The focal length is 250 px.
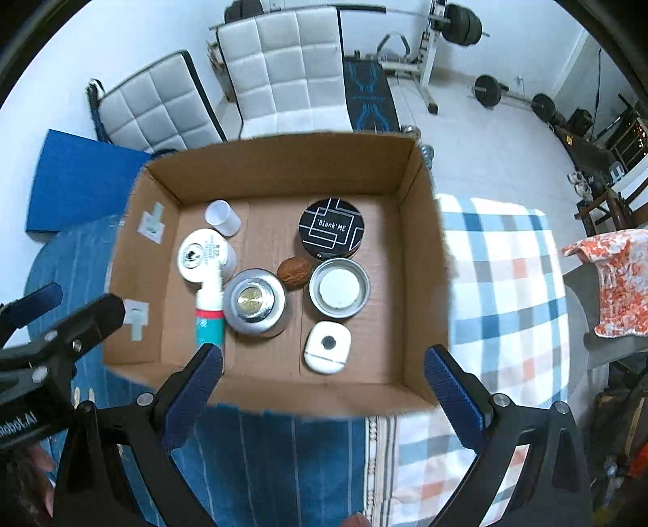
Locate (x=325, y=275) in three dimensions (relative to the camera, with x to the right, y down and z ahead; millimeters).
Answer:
(2, 2, 267)

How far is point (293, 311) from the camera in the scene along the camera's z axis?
28.8 centimetres

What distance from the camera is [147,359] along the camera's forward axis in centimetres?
25.1

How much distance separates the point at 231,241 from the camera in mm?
314

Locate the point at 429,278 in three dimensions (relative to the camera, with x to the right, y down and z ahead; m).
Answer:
(0.095, 0.004, 0.211)

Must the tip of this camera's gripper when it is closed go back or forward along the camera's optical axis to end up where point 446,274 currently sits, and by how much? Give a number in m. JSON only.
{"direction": "forward", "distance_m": 0.050}

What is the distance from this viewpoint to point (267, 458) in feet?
0.79

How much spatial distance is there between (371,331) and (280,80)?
0.85 metres

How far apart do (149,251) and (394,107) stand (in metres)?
1.35

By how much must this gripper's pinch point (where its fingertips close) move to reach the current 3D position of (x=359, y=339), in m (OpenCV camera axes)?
(0.039, 0.037, 0.144)

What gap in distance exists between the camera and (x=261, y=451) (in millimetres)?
244

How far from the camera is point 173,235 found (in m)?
0.32

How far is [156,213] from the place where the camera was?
10.81 inches

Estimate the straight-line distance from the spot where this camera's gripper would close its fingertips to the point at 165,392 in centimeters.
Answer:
8.4

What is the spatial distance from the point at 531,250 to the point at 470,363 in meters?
0.21

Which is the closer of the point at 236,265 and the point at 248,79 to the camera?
the point at 236,265

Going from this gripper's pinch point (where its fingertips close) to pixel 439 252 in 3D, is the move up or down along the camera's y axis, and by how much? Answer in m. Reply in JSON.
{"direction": "up", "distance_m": 0.054}

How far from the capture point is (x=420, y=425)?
24.0cm

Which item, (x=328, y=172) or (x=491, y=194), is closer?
(x=328, y=172)

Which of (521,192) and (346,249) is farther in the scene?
(521,192)

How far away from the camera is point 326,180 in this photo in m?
0.29

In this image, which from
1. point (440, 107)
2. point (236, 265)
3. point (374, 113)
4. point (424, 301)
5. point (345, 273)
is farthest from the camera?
point (440, 107)

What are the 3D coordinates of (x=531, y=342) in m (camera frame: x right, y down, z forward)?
(0.292, 0.097, 0.250)

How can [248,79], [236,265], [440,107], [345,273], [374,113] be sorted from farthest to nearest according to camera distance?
[440,107]
[374,113]
[248,79]
[236,265]
[345,273]

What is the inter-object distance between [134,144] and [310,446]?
3.290 feet

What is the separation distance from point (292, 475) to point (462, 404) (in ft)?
0.90

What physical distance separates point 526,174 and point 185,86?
1.87 metres
